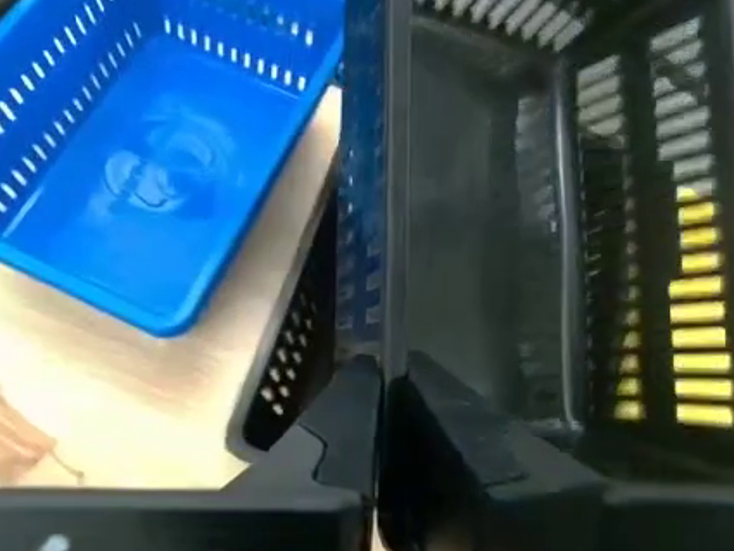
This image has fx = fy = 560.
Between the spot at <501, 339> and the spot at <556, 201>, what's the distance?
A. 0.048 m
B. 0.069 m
B. 0.069 m
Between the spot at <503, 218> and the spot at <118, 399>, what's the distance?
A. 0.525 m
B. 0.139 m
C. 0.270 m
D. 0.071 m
C. 0.270 m
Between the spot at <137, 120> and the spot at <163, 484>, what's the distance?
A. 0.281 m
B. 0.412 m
A. 0.281 m
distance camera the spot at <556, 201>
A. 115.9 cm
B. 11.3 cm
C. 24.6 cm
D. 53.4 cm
C. 24.6 cm
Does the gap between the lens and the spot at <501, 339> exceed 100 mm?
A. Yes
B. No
A. Yes
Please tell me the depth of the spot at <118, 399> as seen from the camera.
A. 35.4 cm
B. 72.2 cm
A. 35.4 cm
